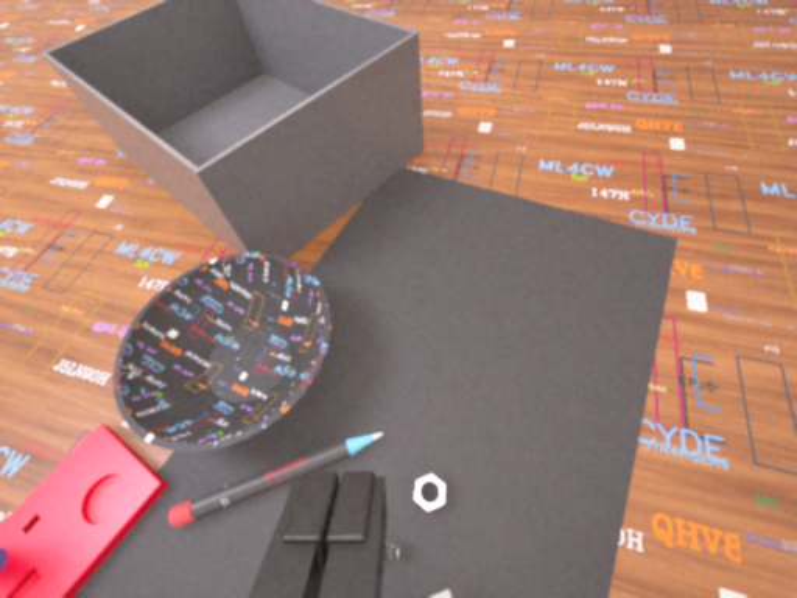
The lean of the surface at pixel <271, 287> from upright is 45 deg.
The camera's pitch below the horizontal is 57 deg.
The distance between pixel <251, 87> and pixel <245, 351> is 367 mm.
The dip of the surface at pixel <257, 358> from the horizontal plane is 0 deg.
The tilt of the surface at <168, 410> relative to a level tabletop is 46 deg.
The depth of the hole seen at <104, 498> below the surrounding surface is 5 mm.
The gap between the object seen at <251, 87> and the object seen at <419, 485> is 195 mm.
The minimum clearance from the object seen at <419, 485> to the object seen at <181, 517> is 33 mm.
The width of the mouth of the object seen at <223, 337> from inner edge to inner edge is 126 mm.
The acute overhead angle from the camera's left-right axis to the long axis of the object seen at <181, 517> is 20 deg.
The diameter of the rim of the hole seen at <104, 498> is 26 mm.
